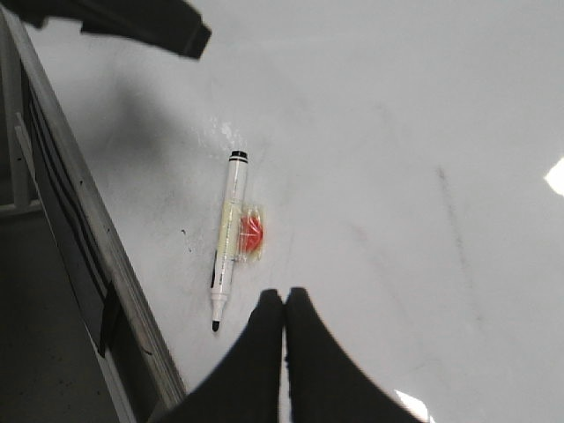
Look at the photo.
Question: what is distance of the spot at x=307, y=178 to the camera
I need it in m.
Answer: 0.344

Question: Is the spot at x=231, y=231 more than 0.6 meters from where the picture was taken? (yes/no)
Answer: No.

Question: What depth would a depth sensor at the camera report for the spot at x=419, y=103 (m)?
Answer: 0.330

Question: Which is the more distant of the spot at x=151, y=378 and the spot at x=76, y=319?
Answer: spot at x=76, y=319

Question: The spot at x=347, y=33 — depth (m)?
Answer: 0.369

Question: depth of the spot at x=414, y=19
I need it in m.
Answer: 0.351

